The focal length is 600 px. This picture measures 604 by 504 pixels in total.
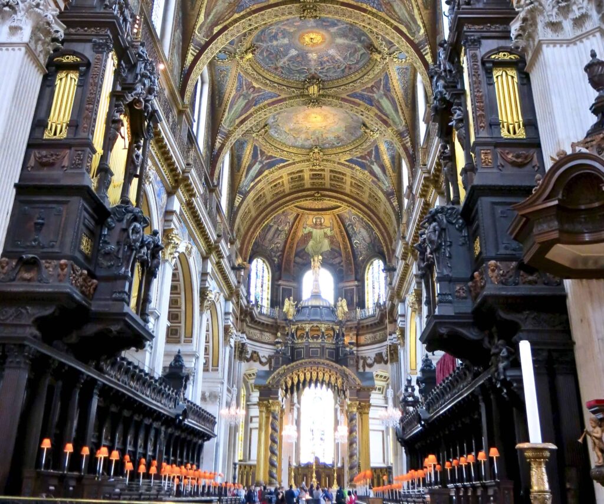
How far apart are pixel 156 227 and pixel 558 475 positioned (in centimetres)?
1207

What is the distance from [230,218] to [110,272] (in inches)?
751

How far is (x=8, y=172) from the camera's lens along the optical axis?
8.90 meters

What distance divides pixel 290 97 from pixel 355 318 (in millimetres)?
13768

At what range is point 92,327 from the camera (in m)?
9.20

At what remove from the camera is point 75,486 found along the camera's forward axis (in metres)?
9.25

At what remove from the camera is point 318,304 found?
108 ft

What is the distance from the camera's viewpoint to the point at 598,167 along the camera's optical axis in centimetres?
590

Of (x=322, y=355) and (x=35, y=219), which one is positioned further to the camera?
(x=322, y=355)

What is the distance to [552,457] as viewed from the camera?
7293 mm

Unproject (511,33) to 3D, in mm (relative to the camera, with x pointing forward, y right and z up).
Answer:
(9609, 3344, 3495)

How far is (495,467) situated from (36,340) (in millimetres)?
6994

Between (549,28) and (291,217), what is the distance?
26121 millimetres

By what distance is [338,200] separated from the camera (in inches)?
1253

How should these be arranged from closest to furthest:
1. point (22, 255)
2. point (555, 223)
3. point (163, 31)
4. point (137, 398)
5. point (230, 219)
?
point (555, 223) → point (22, 255) → point (137, 398) → point (163, 31) → point (230, 219)

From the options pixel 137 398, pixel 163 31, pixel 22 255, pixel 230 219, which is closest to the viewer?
pixel 22 255

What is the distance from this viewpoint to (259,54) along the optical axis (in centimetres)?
2330

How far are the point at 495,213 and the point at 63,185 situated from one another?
6366 millimetres

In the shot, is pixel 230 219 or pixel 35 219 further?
pixel 230 219

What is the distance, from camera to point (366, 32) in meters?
21.8

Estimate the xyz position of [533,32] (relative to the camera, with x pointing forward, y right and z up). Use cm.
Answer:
(891, 343, 325)

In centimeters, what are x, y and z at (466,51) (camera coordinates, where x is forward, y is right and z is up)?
(1001, 275, 335)
